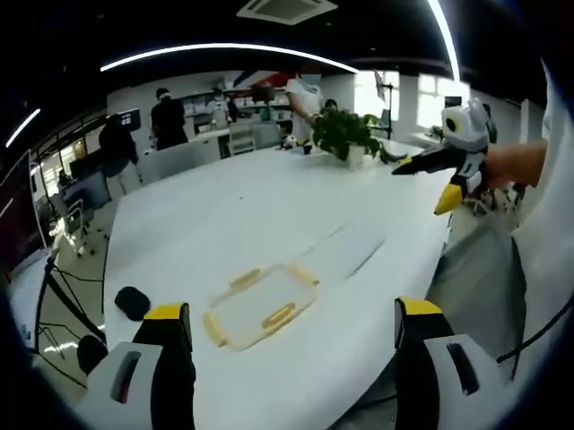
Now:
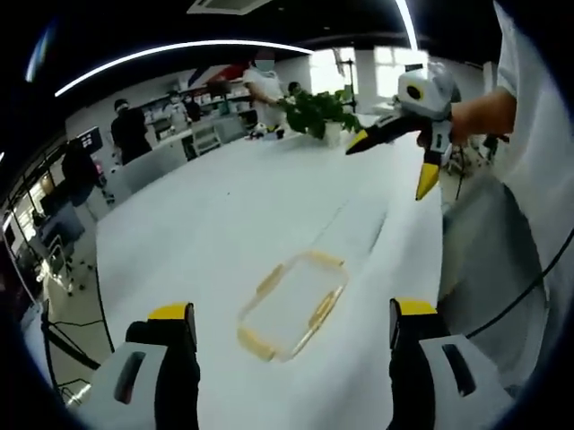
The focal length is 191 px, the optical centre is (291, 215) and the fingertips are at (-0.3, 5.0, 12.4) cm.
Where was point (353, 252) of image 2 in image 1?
[332, 275]
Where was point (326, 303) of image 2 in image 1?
[283, 312]
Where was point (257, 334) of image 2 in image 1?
[218, 322]
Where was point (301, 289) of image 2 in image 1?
[270, 295]
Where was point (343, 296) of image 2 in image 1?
[307, 311]
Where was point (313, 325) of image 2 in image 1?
[267, 328]
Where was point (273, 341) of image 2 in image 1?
[228, 332]
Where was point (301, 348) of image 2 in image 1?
[253, 344]
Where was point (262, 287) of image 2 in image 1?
[236, 283]
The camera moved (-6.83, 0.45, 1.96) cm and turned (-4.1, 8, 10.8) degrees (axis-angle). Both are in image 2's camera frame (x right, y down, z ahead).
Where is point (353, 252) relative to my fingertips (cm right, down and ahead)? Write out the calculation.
In image 1: (332, 275)
Lens distortion: small
With the camera's turn undone = (332, 275) rotated by (4.1, -8, -10.8) degrees = (313, 253)
Shift in x = 313 - 353 = -40 px
Pixels from centre = 313 - 291 = 22 px
Depth = (focal length * move right - pixels from centre * move ahead) / shift = (191 * (-6.83) - 22 * 1.96) / (-40) = (-1304.53 - 43.12) / (-40) = -1347.65 / (-40) = 33.7 cm
Right of the camera ≈ 11.6 cm
Down from the camera ≈ 6.7 cm
From the fingertips = (right, down, depth) - fingertips = (11.6, 6.7, 33.7) - (-0.3, 5.0, 12.4) = (11.9, 1.7, 21.3) cm
Between the fingers? no
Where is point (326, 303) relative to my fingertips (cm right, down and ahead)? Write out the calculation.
In image 1: (283, 312)
Lens distortion: small
With the camera's turn undone = (283, 312) rotated by (4.1, -8, -10.8) degrees = (274, 298)
Shift in x = 274 - 326 = -52 px
Pixels from centre = 274 - 291 = -17 px
Depth = (focal length * move right - pixels from centre * move ahead) / shift = (191 * (-6.83) - (-17) * 1.96) / (-52) = (-1304.53 - (-33.32)) / (-52) = -1271.21 / (-52) = 24.4 cm
Right of the camera ≈ 4.8 cm
Down from the camera ≈ 12.3 cm
From the fingertips = (right, down, depth) - fingertips = (4.8, 12.3, 24.4) - (-0.3, 5.0, 12.4) = (5.1, 7.3, 12.0) cm
Between the fingers? no
